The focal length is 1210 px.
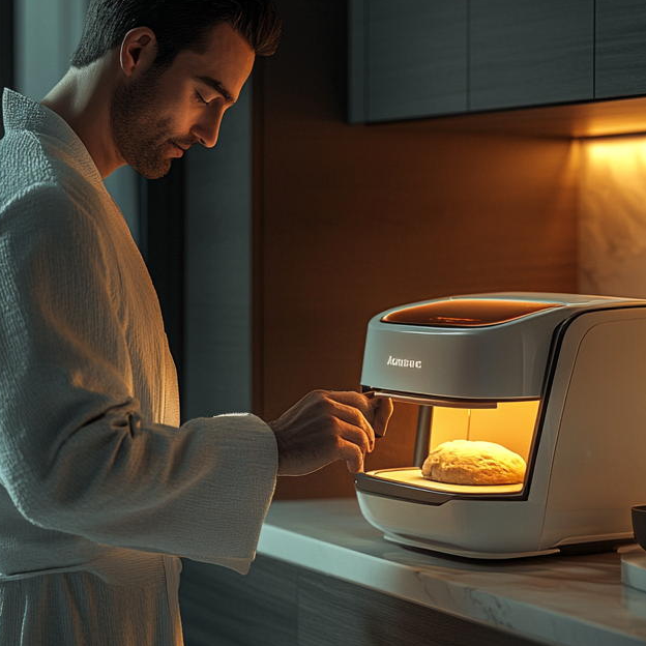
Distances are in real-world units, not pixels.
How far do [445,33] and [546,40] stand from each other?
0.22m

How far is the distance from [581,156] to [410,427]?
67cm

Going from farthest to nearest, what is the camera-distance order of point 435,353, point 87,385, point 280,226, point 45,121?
point 280,226, point 435,353, point 45,121, point 87,385

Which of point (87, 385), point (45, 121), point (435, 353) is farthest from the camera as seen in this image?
point (435, 353)

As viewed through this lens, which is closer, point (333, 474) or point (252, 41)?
point (252, 41)

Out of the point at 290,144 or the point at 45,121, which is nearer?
the point at 45,121

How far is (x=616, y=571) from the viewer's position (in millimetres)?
1525

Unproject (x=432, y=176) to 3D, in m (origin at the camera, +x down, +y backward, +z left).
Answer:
(-0.27, -2.22, -0.20)

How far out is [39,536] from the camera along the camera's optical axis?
1.31m

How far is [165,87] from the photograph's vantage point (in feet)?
4.54

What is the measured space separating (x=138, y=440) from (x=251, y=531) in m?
0.19

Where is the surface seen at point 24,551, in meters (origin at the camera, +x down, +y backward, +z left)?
(0.25, -1.32, 0.33)

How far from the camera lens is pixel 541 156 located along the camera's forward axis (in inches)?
90.9

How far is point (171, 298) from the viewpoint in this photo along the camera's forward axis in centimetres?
229

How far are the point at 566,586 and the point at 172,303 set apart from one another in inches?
42.9

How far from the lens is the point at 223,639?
1.98m

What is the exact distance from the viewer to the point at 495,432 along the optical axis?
1.75 m

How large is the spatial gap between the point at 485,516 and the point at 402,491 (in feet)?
0.42

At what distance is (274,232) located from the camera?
2.09 m

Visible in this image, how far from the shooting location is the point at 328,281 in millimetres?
2141

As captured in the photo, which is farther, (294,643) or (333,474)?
(333,474)

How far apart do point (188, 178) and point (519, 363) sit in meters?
0.92

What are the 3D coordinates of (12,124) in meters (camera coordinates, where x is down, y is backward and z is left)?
(-0.23, -1.41, 0.36)
